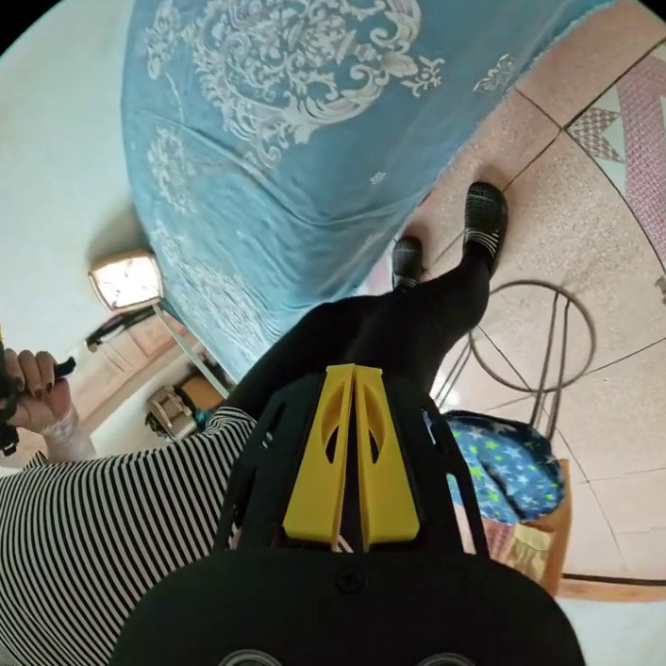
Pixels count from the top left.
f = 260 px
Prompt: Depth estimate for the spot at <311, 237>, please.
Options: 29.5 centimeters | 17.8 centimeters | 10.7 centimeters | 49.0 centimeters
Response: 49.0 centimeters

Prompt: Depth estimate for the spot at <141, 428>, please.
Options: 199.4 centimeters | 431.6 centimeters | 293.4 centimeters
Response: 293.4 centimeters

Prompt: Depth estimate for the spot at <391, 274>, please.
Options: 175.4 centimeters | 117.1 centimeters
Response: 117.1 centimeters

